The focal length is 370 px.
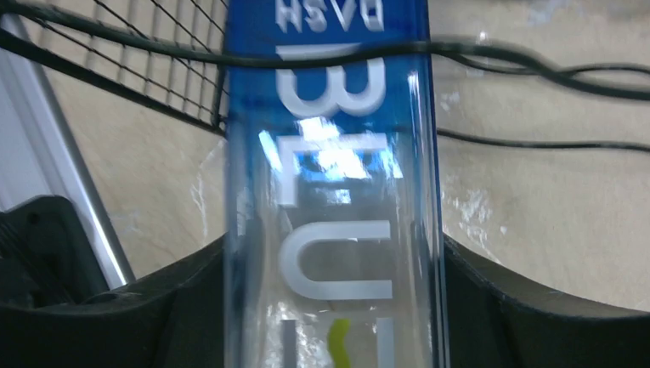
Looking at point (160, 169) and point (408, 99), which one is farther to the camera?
point (160, 169)

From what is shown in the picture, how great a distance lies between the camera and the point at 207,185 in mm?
198

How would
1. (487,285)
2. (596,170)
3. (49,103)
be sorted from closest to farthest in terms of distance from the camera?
(487,285), (596,170), (49,103)

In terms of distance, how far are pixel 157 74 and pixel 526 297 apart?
0.662 ft

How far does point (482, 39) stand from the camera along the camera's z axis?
18.6cm

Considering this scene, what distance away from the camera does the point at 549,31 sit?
0.598 feet

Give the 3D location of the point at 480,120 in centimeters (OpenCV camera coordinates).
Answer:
(7.9, -3.2, 18.5)

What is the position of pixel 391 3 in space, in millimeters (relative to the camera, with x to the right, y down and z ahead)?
(20, -54, 110)

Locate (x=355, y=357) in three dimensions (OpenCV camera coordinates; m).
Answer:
(0.009, 0.049, 0.104)

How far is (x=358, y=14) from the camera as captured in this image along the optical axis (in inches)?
4.33

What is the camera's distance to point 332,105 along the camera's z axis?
10.8cm

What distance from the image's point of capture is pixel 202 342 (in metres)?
0.096

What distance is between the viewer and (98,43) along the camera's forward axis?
8.16 inches

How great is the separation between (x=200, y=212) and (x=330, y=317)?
118 millimetres

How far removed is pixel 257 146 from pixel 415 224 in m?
0.052

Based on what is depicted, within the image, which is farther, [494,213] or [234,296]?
[494,213]

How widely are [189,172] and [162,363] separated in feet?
0.455

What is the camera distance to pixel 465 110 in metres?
0.186

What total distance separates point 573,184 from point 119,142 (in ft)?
0.785

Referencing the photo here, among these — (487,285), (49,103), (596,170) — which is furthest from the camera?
(49,103)

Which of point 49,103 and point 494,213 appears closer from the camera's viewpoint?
point 494,213

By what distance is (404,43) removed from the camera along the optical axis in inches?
4.26

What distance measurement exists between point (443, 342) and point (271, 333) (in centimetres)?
5.0
